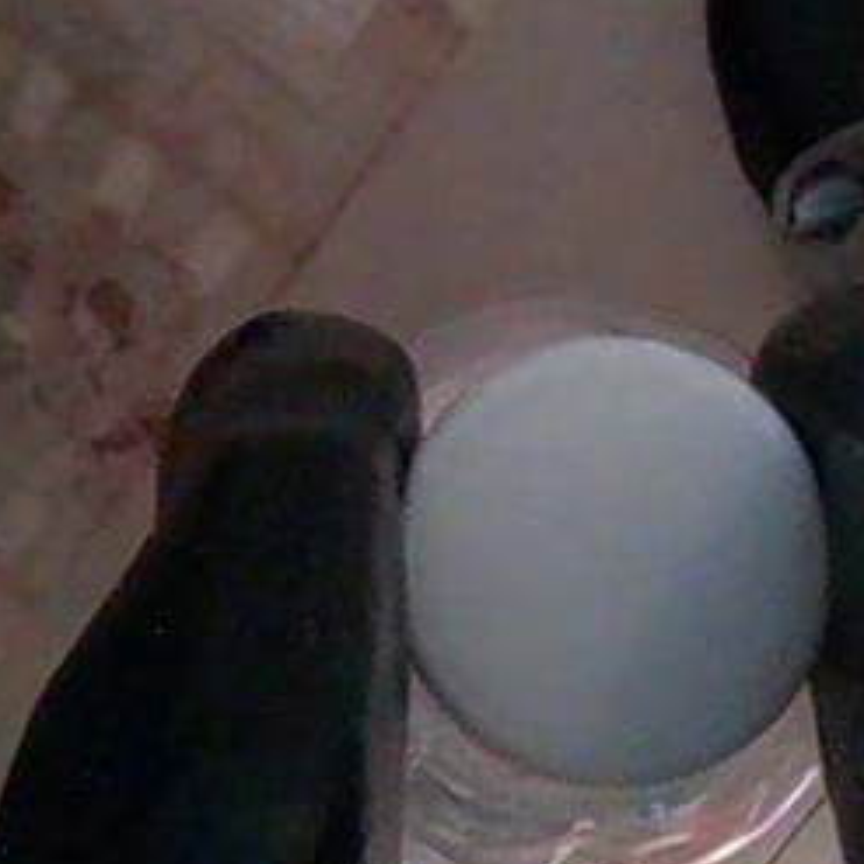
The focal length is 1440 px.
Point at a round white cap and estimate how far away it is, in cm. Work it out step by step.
Pixel: (610, 512)
Opposite edges: (615, 341), (615, 781)
Apparent size = 781 - 341 = 440 px
Real size: about 2.6 cm
Distance from the camera = focal length * real size / apparent size = 1440 * 2.6 / 440 = 8.5 cm
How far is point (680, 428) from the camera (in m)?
0.09
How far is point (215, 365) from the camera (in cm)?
10.0
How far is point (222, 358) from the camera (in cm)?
10.1
